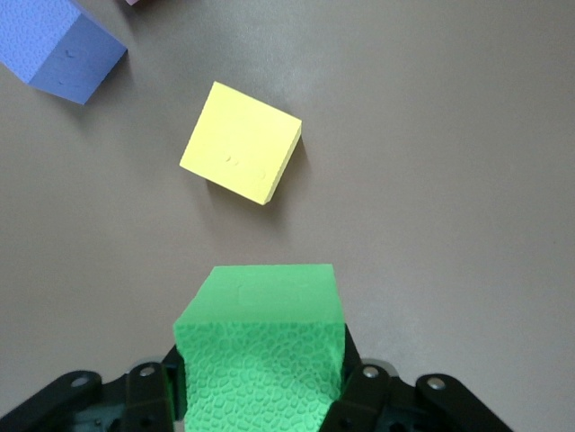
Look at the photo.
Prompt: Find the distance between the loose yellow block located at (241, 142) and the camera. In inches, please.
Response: 9.0

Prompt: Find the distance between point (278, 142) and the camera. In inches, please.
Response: 8.9

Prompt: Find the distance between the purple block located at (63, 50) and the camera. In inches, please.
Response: 9.2

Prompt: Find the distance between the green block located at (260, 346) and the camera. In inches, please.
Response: 4.6

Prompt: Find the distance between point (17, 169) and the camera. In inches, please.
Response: 11.6

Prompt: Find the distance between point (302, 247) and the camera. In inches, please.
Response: 11.6

